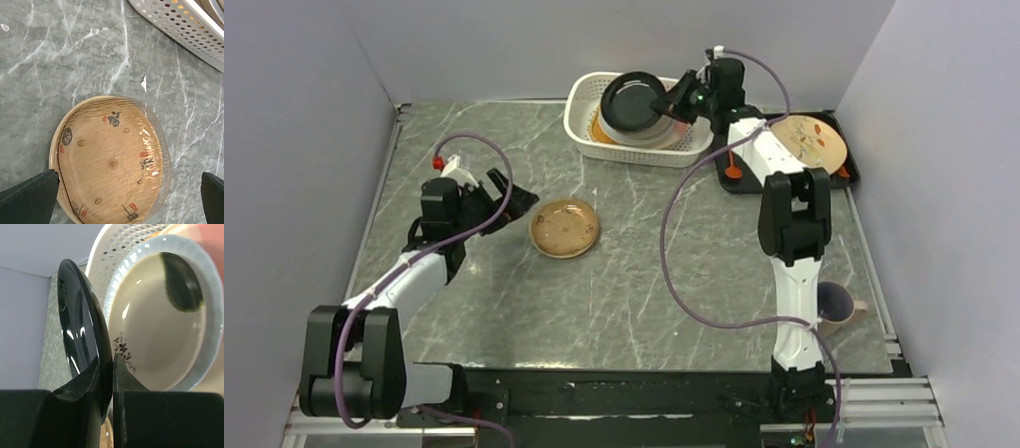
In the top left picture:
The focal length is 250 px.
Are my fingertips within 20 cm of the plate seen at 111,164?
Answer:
yep
